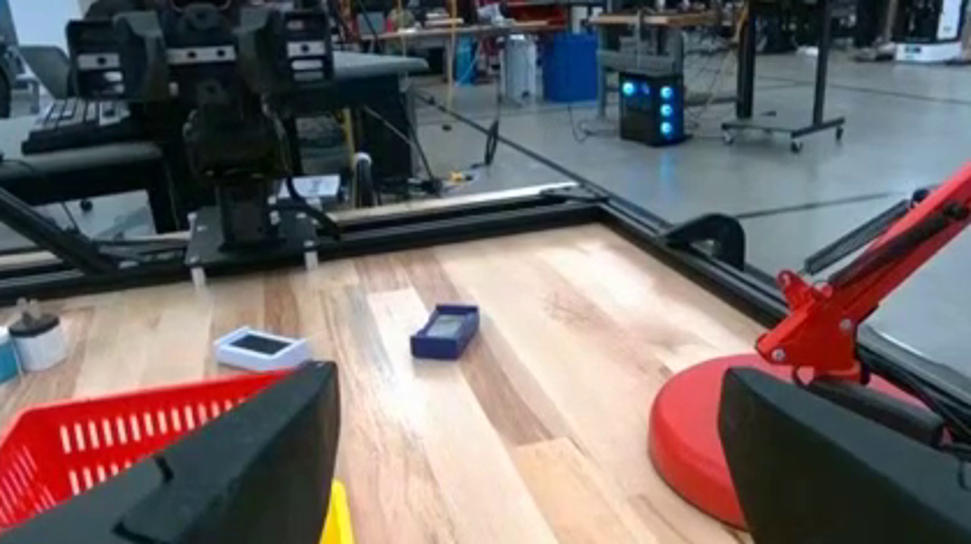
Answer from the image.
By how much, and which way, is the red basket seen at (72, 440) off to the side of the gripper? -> Left: 21.5 cm
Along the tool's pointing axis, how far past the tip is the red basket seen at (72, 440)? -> 23.9 cm
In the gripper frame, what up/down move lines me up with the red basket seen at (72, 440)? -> Down: 16.6 cm
